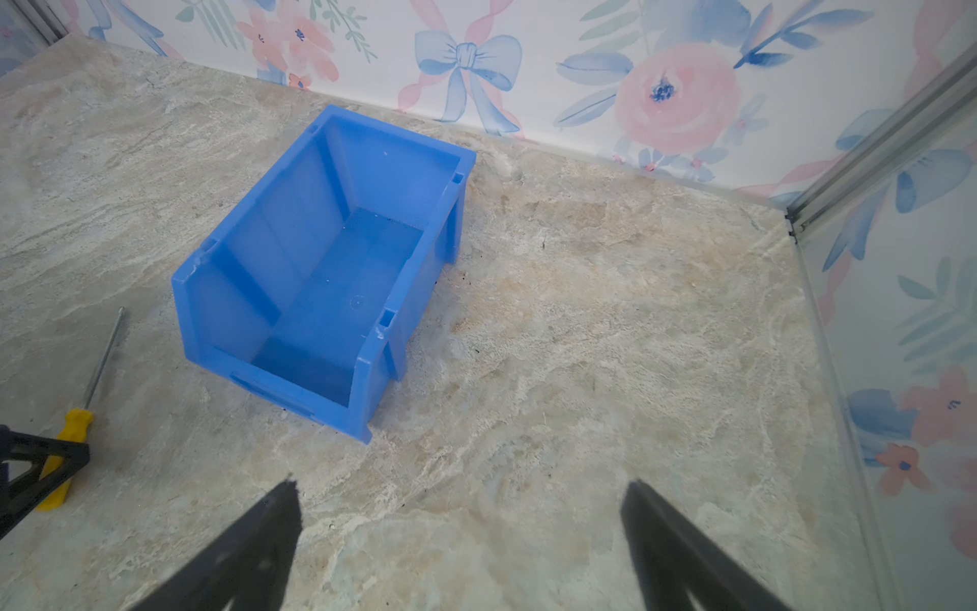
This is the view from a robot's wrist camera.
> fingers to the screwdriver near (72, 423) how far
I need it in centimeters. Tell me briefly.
It measures 38.2 cm.
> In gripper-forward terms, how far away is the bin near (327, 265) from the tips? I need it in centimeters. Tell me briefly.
Approximately 29.1 cm.
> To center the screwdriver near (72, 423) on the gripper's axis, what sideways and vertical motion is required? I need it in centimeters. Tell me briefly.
Go 33.2 cm left and 12.0 cm down.
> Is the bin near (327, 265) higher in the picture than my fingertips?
Yes.
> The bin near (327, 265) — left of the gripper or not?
Yes.
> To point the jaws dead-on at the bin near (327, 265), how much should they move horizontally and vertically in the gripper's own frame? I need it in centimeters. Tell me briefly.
Go 16.0 cm left and 4.3 cm down.
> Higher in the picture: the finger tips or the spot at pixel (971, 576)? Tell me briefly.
In the picture, the finger tips appear higher than the spot at pixel (971, 576).
